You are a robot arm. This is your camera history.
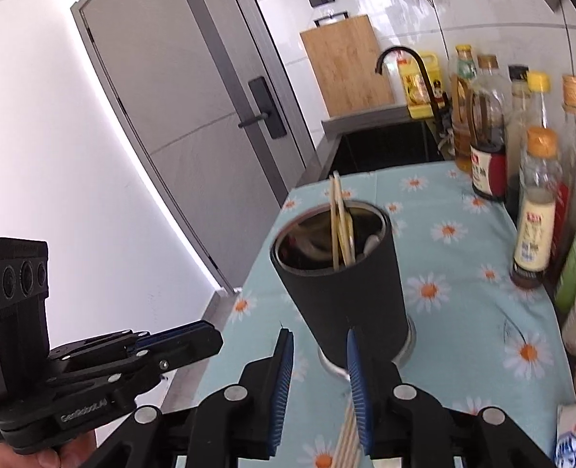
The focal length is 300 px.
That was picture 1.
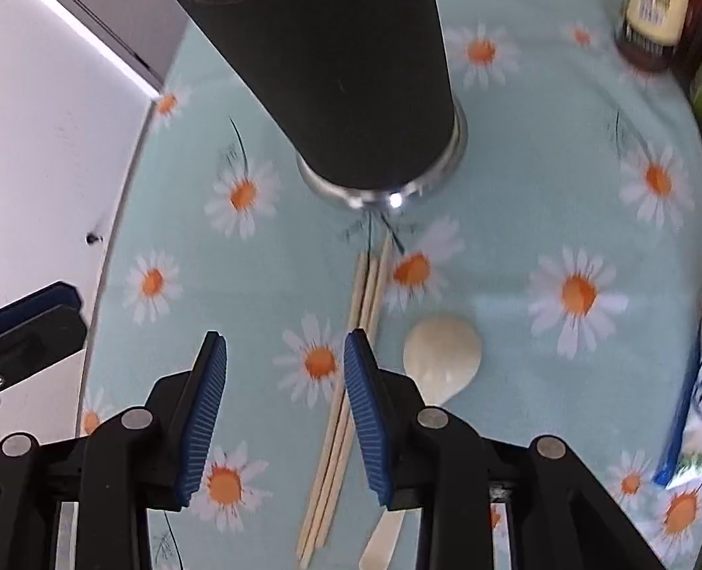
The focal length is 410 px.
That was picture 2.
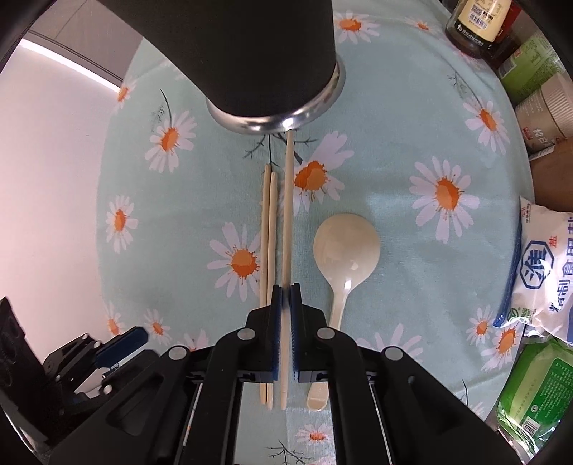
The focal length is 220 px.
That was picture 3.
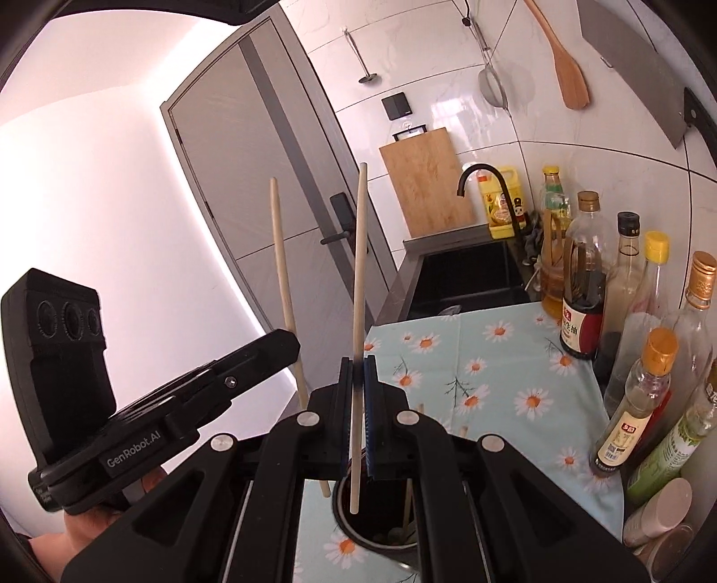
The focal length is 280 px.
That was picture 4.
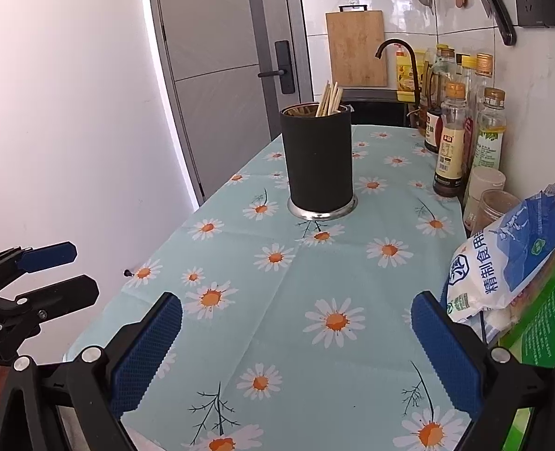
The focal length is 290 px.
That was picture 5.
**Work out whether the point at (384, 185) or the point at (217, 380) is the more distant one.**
the point at (384, 185)

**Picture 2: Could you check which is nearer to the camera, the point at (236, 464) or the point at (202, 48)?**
the point at (236, 464)

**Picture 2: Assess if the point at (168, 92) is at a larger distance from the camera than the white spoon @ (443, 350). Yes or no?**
yes

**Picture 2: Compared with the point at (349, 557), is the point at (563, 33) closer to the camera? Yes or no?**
no

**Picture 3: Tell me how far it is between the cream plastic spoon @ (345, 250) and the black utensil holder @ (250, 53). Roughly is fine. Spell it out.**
one hundred twenty-one millimetres

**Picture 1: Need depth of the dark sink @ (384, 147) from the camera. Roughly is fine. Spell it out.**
one thousand twenty-five millimetres

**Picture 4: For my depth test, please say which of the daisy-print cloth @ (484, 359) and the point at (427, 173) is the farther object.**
the point at (427, 173)

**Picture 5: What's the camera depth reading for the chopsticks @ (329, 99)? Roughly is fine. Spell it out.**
four hundred twenty-eight millimetres

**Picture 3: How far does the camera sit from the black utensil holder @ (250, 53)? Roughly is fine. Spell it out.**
seventy-six millimetres

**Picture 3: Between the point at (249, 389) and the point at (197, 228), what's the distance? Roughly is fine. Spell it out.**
one hundred forty-three millimetres

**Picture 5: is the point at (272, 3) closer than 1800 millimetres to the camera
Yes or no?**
yes

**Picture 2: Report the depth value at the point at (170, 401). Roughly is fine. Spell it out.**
eighty-five millimetres

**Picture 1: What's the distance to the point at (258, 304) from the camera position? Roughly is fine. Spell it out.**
four hundred fifty-nine millimetres

